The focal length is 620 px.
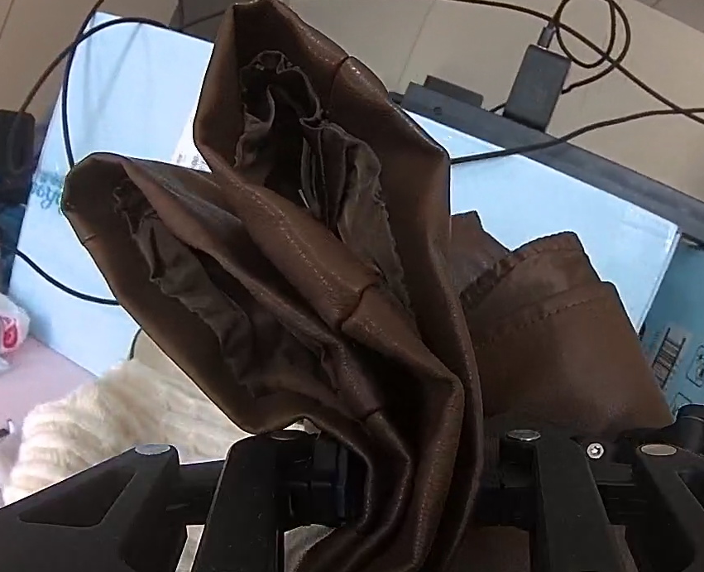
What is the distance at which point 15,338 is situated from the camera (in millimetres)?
442

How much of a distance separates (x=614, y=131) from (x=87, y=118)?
3923mm

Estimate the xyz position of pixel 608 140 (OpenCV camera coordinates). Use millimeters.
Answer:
(1683, -958, 3752)

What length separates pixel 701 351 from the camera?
39.3 cm

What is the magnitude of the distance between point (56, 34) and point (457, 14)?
8.728 feet

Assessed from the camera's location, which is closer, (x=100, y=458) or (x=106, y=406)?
(x=100, y=458)

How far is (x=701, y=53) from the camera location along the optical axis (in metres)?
3.560

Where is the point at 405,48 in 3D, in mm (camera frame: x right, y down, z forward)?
(341, -1584, 3911)

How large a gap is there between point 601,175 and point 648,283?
111 millimetres

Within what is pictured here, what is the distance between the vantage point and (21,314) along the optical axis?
45.9 cm

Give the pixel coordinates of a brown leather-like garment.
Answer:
(327, 252)

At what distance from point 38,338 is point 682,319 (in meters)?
0.530

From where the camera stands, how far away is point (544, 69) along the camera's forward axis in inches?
17.65

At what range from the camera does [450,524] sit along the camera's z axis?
4.04 inches

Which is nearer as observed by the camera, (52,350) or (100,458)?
(100,458)

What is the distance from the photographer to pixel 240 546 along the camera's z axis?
7.2cm

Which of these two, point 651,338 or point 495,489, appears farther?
point 651,338

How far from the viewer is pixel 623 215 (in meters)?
0.367
